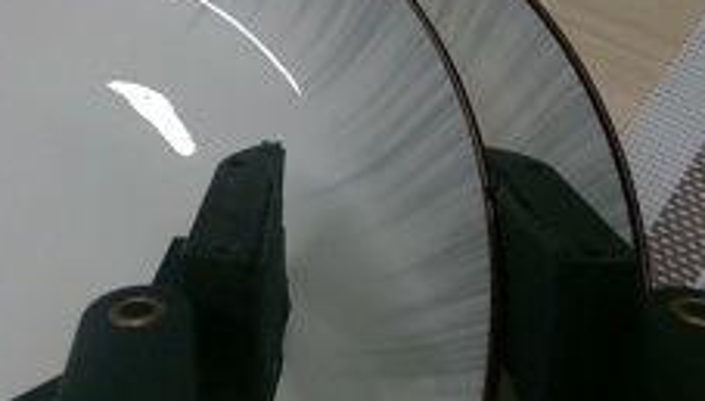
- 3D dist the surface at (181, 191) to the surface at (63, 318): 32 millimeters
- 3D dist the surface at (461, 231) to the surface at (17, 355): 87 millimeters
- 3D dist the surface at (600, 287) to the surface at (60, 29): 130 millimeters
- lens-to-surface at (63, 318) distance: 126 millimeters
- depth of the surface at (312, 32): 128 millimeters
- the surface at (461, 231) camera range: 93 millimeters
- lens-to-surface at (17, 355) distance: 124 millimeters
